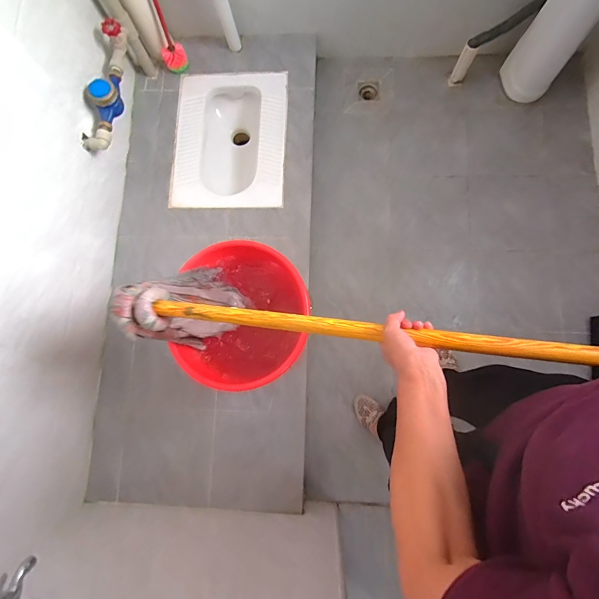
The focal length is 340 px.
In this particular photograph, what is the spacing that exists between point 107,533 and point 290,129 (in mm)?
1441

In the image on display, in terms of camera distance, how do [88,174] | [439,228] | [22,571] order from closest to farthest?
1. [22,571]
2. [88,174]
3. [439,228]

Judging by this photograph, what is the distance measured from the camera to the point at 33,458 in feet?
3.231

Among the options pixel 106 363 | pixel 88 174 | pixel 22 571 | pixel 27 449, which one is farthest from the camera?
pixel 106 363

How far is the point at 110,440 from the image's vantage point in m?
1.193

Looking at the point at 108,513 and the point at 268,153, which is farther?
the point at 268,153

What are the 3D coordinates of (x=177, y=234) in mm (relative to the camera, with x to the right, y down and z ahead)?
(-457, -244, 1261)

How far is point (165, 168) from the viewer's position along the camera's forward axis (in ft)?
4.413

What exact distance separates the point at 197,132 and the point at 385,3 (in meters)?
0.891

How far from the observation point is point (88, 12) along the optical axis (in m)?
1.102

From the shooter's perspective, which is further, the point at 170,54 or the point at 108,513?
the point at 170,54

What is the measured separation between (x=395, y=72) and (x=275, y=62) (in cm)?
54.1

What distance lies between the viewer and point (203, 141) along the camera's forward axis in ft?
4.440

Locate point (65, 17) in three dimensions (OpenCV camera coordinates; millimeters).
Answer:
(-708, -851, 1016)

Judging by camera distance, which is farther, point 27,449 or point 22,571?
point 27,449

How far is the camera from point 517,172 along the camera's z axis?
139.5 cm

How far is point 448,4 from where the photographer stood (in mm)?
1297

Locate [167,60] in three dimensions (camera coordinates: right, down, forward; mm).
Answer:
(-524, -948, 1334)

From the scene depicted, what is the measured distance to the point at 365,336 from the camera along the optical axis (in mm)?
517

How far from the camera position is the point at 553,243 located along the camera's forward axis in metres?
1.327

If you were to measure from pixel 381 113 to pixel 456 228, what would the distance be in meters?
0.597

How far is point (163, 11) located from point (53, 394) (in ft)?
4.597

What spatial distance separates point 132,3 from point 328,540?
1811 millimetres
